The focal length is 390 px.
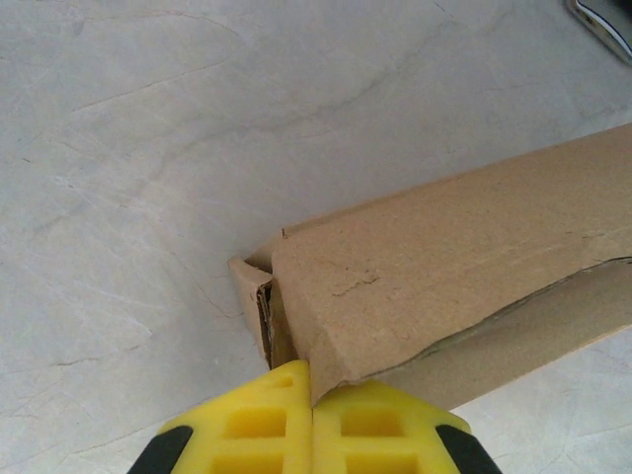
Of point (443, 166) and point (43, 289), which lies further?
point (443, 166)

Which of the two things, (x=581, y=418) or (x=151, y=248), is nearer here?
(x=151, y=248)

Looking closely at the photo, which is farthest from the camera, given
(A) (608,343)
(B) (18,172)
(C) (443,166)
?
(A) (608,343)

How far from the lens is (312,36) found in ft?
0.90

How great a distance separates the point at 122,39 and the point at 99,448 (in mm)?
255

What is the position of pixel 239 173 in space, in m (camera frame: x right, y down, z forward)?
(-0.047, -0.043, 0.259)

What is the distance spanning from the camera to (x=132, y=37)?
0.25m

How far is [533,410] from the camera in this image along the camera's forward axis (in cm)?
30.5

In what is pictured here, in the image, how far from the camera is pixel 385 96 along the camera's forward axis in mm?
287

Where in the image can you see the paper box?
[443, 268]

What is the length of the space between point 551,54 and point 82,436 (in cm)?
44.8

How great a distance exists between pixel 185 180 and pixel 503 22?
28.5 centimetres

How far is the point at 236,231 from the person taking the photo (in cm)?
25.7

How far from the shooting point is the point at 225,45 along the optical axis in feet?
0.85

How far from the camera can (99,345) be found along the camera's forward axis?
234mm

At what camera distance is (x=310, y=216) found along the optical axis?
0.882 feet

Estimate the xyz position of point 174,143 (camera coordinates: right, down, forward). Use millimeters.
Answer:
(-88, -61, 250)
